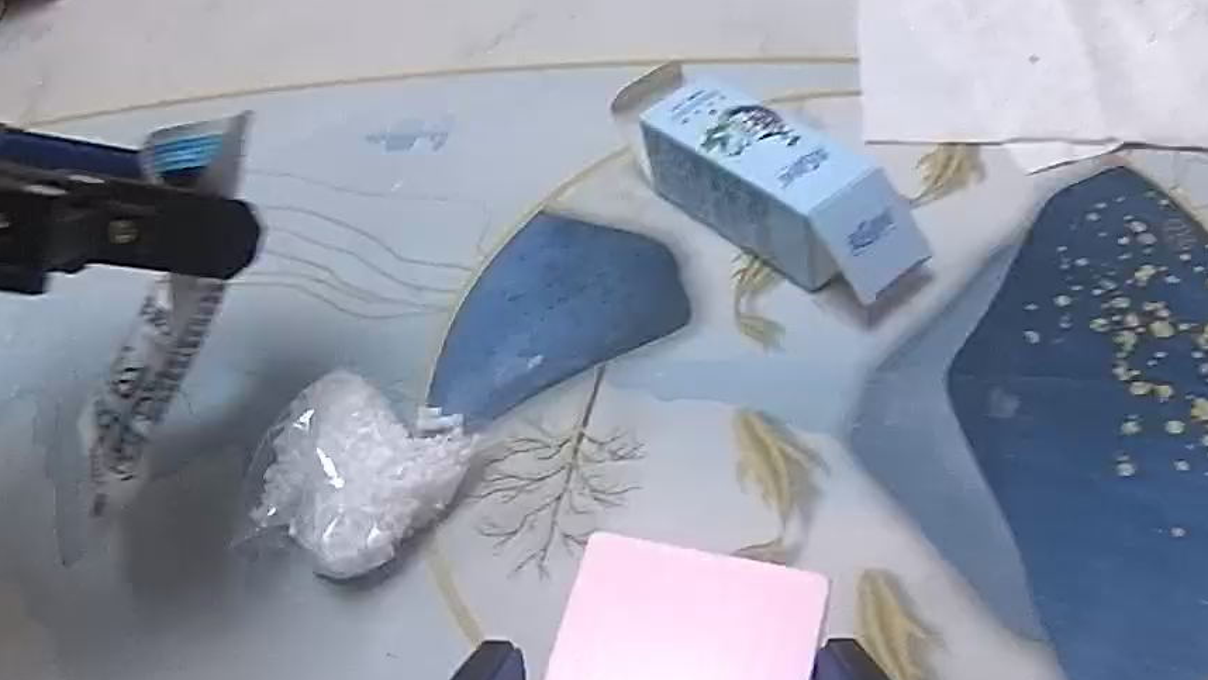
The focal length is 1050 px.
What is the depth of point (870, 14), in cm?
38.1
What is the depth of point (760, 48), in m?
0.377
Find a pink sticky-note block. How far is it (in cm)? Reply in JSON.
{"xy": [676, 679], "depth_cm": 15.1}
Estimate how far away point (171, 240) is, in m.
0.201
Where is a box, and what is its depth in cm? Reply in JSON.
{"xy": [762, 178], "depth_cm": 28.3}
